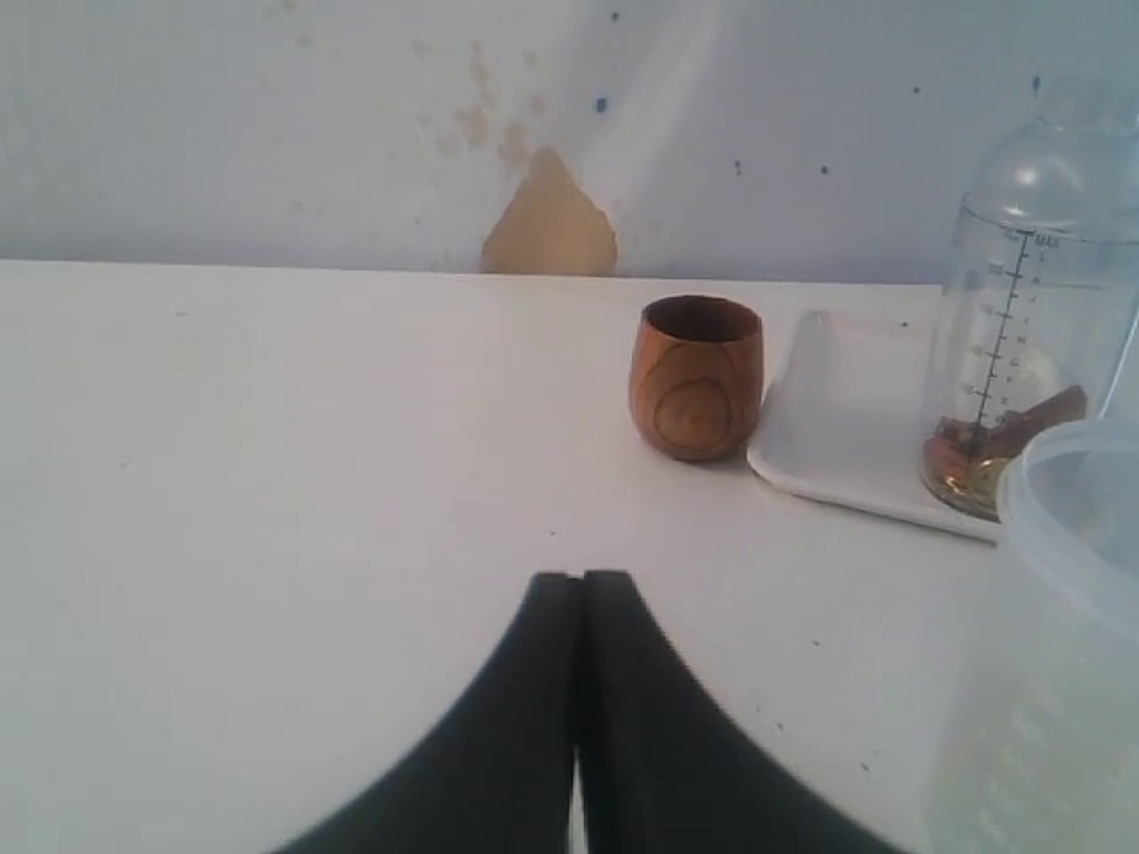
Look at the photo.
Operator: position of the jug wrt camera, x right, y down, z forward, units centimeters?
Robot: (11.3, 6.4, 20.8)
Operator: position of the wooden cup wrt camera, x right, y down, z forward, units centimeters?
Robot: (5.7, -0.6, 39.4)
